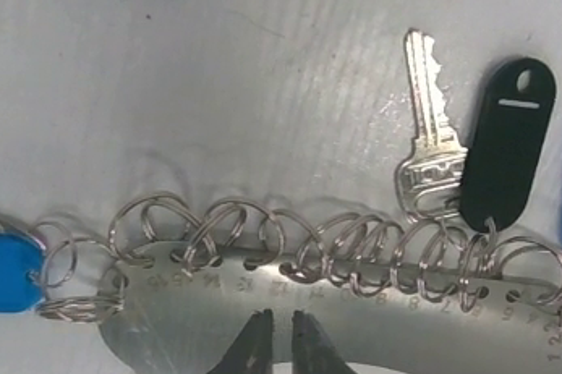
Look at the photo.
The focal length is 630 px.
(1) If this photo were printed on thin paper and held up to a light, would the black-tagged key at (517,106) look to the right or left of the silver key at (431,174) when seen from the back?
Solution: left
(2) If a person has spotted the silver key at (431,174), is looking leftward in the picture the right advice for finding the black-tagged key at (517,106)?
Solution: no
